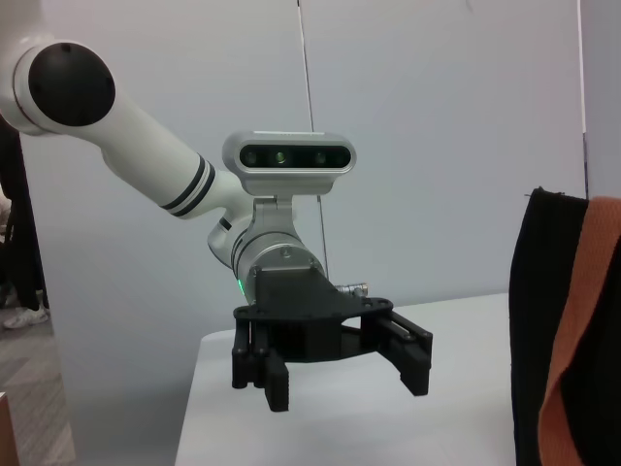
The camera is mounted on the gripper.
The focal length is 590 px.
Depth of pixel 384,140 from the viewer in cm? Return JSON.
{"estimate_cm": 85.0}

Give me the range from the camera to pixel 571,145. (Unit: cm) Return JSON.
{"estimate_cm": 88.6}

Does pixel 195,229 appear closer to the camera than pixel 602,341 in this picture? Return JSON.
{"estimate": false}

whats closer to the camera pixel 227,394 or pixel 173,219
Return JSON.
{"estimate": "pixel 227,394"}

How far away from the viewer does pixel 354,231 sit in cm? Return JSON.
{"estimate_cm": 86.3}

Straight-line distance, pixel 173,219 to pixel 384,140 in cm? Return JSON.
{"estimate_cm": 32.3}

